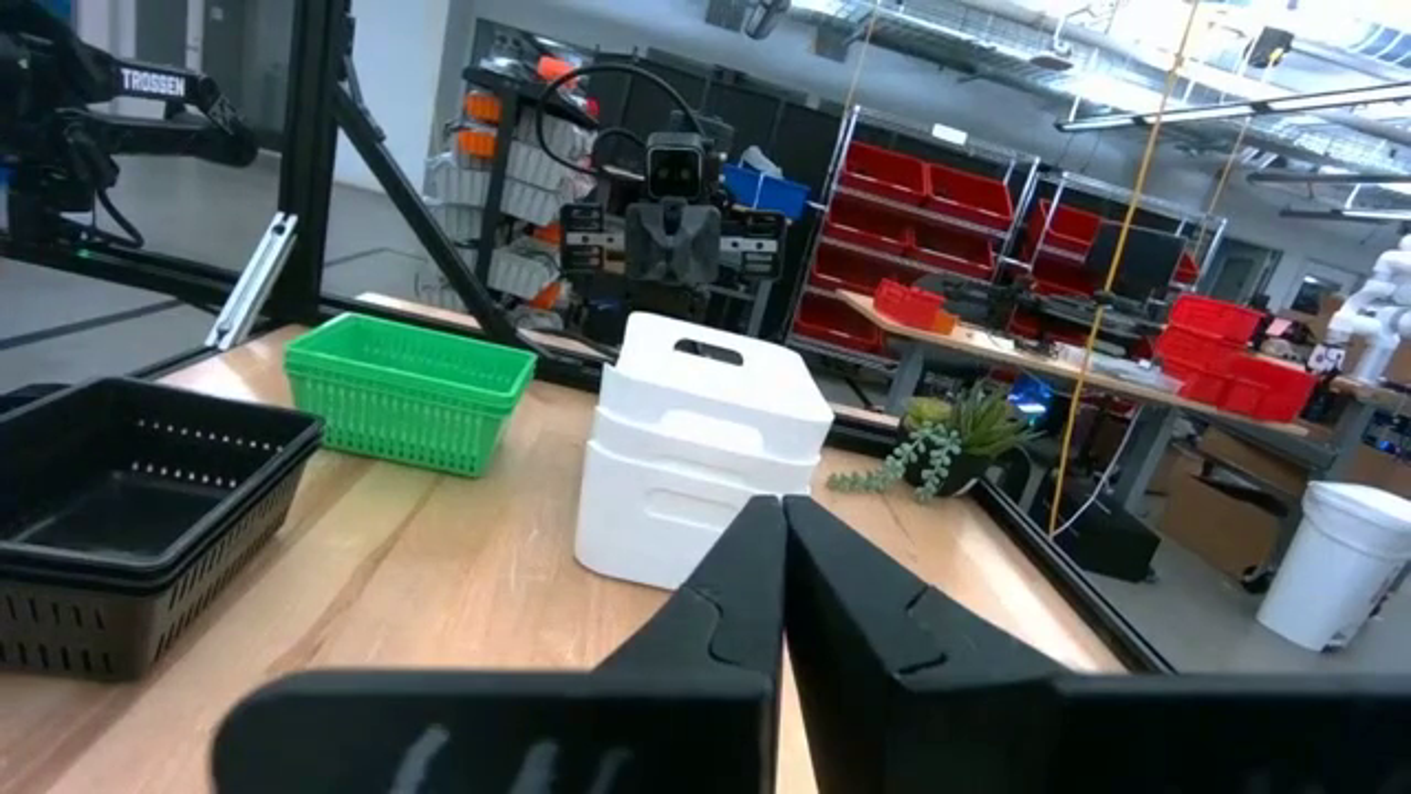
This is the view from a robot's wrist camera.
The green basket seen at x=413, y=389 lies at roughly 45.8 cm from the camera.
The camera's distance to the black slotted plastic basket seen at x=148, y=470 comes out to 37.2 cm.
